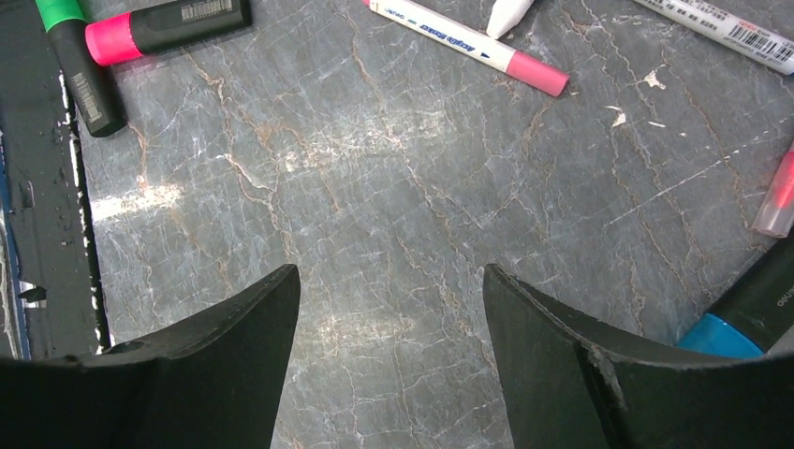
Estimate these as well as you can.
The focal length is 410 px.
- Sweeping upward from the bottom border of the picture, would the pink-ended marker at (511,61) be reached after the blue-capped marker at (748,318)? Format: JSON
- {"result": "yes"}
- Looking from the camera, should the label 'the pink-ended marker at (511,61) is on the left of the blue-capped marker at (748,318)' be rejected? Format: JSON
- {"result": "no"}
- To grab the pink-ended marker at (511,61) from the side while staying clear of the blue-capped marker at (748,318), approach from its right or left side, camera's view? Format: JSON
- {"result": "left"}
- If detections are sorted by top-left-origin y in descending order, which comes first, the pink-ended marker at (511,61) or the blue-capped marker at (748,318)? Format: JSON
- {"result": "the blue-capped marker"}
